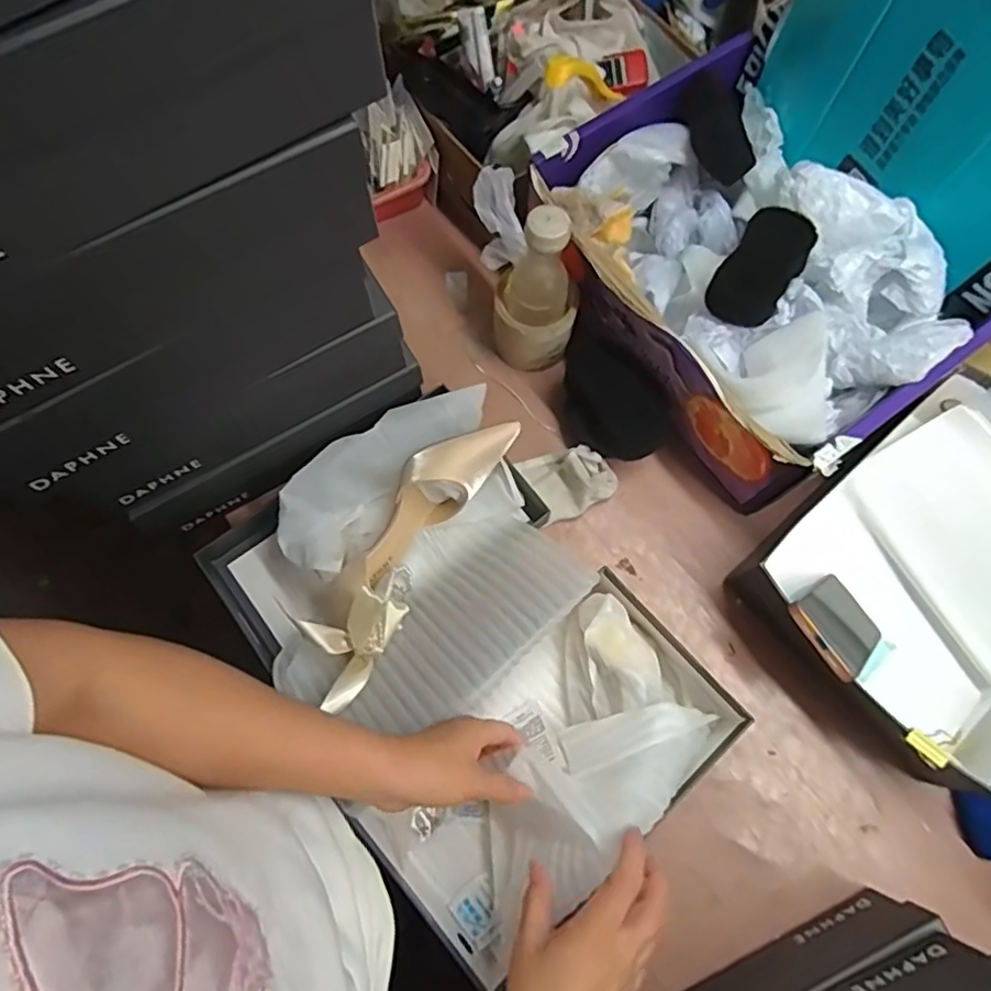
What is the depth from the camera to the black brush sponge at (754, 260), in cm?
60.9
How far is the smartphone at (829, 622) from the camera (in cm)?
58.1
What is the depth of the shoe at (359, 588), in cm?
61.3
